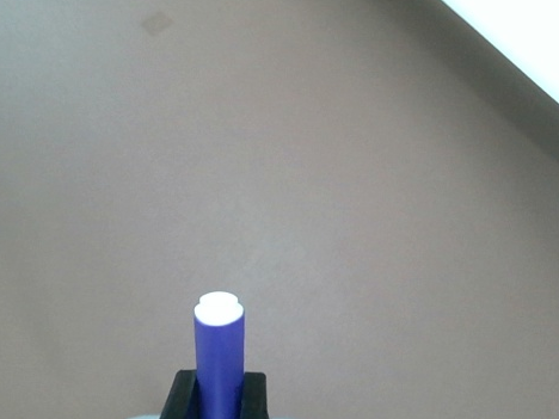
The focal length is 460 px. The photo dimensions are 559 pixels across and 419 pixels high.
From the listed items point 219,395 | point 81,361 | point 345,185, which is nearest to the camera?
point 219,395

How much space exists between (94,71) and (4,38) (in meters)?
0.104

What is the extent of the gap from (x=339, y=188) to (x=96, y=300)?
0.240m

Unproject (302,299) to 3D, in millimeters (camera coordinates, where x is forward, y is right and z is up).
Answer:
(399, 20, -77)

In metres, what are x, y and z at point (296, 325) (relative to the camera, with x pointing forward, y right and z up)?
(0.390, 0.014, -0.098)

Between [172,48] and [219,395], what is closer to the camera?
[219,395]

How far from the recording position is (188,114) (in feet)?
1.484

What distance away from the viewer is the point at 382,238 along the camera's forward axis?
427mm

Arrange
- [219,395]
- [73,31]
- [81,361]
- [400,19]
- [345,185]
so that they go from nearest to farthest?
[219,395], [81,361], [345,185], [73,31], [400,19]

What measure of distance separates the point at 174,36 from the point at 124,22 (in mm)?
56

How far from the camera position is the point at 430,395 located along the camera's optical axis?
0.381 m

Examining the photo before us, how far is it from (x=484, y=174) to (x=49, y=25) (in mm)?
467

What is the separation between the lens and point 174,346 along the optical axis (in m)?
0.373

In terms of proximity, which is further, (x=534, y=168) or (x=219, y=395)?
(x=534, y=168)

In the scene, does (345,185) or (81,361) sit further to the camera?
(345,185)

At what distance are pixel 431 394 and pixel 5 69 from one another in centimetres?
50.0

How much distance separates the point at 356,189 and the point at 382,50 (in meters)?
0.166

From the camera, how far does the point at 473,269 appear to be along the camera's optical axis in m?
0.425

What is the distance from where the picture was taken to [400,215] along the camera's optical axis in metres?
0.437

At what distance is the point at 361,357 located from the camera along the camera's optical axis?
0.386m

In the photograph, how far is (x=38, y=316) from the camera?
1.212ft

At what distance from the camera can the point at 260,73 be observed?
1.569ft

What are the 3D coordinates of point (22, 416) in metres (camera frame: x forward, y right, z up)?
(0.341, -0.201, -0.162)
